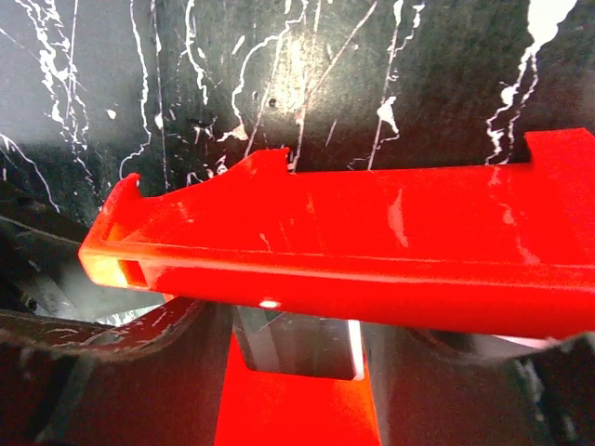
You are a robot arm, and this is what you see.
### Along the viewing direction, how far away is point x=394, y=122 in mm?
120

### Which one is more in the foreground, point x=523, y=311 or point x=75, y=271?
point x=523, y=311

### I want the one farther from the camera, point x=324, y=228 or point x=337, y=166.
point x=337, y=166

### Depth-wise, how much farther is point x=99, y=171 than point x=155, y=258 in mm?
101

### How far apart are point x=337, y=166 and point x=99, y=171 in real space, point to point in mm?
127

